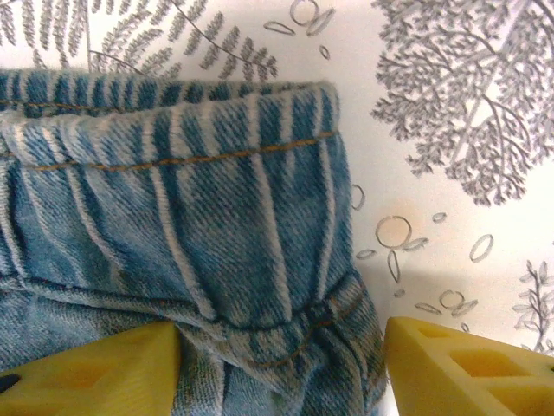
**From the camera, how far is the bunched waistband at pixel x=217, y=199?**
0.072 meters, roughly.

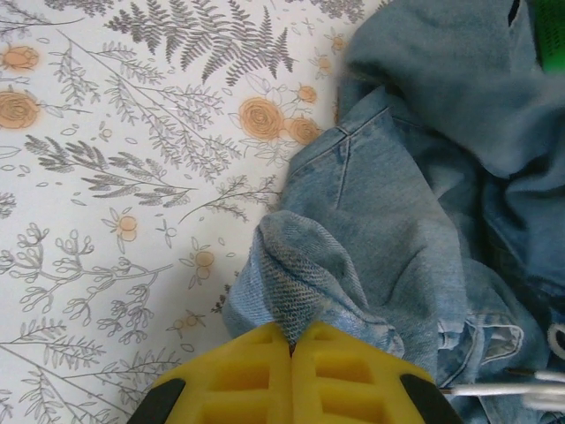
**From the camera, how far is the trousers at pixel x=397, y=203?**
0.270 meters, roughly.

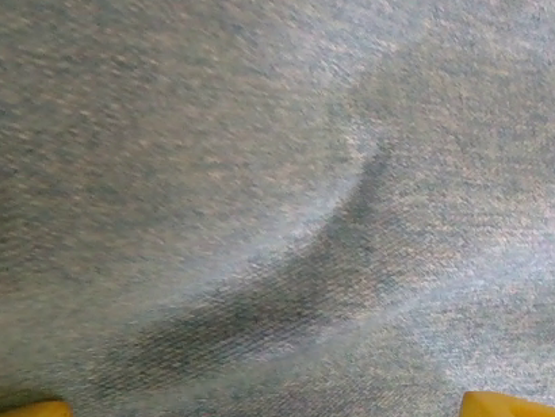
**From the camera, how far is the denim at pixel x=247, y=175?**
0.095 meters, roughly.

